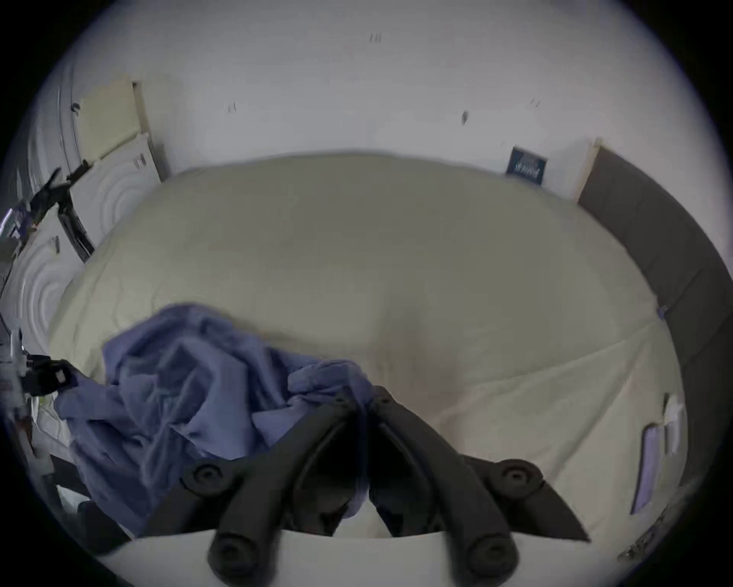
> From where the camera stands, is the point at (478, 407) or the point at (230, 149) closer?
The point at (478, 407)
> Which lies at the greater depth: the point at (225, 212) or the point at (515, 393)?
The point at (225, 212)
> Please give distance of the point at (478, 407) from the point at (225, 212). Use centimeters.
57.7 cm
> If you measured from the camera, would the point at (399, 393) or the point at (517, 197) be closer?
The point at (399, 393)
